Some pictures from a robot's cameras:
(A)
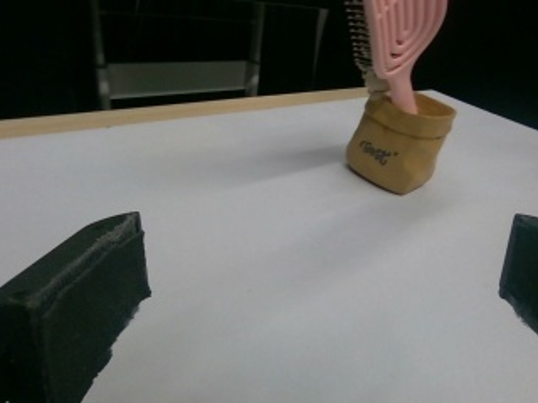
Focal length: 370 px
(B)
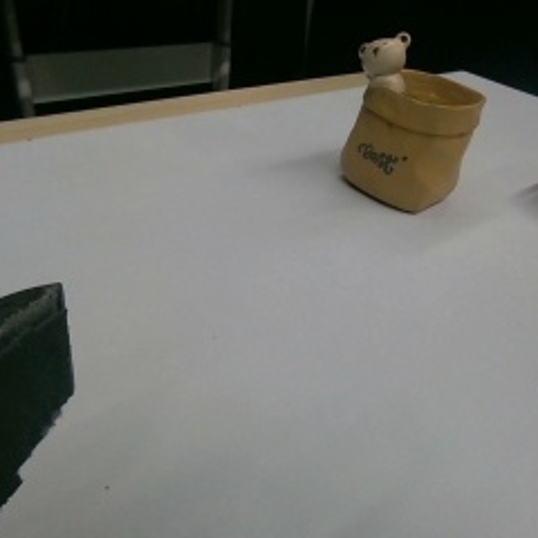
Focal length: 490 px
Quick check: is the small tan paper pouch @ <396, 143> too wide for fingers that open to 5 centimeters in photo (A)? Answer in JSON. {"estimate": true}
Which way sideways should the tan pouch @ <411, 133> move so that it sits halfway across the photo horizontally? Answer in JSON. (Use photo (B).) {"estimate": "left"}
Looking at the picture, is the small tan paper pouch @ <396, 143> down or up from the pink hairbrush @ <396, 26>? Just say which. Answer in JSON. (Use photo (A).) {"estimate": "down"}
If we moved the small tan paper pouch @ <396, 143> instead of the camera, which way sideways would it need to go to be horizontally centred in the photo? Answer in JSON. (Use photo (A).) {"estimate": "left"}
